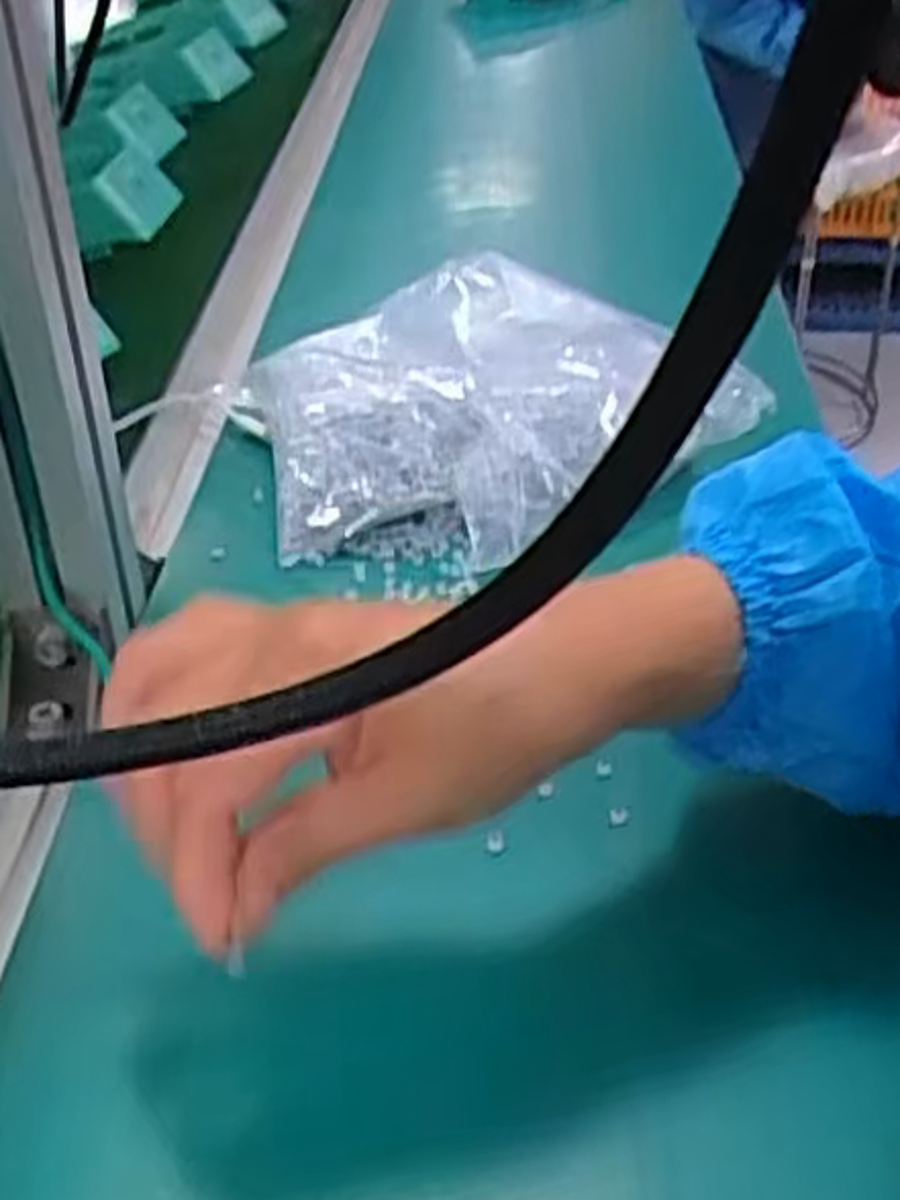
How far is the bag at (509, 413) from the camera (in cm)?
64.3
